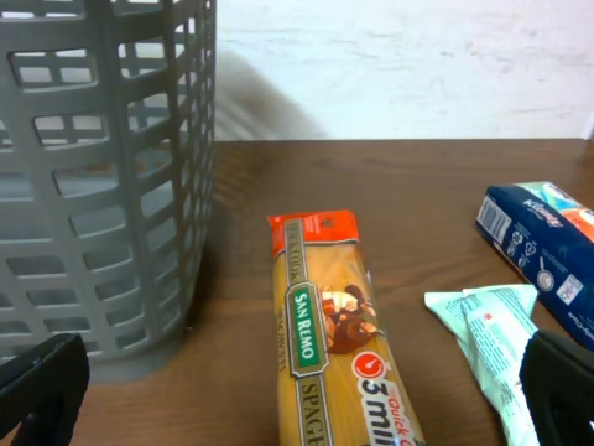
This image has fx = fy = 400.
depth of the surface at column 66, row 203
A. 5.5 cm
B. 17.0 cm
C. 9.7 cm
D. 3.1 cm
B
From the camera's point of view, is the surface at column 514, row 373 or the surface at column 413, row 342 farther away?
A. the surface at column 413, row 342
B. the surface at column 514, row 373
A
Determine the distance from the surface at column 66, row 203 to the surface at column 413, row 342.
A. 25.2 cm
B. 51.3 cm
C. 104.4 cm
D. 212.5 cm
A
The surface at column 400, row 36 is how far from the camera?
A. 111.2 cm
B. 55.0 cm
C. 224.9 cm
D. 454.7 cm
B
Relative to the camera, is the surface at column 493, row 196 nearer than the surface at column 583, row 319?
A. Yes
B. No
B
